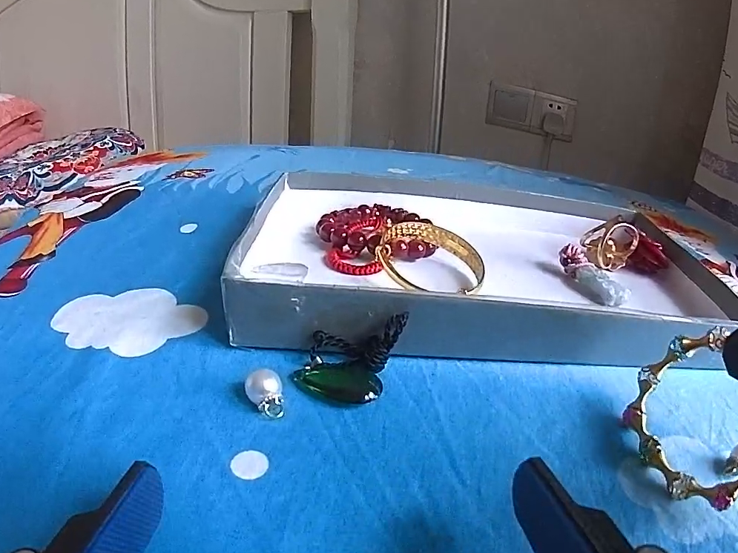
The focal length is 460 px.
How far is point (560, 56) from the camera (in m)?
0.671
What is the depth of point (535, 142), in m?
0.777
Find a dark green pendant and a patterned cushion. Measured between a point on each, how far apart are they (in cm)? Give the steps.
Dark green pendant: pixel (350, 384), depth ≈ 17.4 cm
Patterned cushion: pixel (16, 183), depth ≈ 55.4 cm
Gap across the image ≈ 57.3 cm
Depth gap = 55.4 - 17.4 = 38.0 cm
Distance = √(gap across the image² + depth gap²) = √(57.3² + 38.0²) = 68.8 cm
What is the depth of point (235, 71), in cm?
79.5
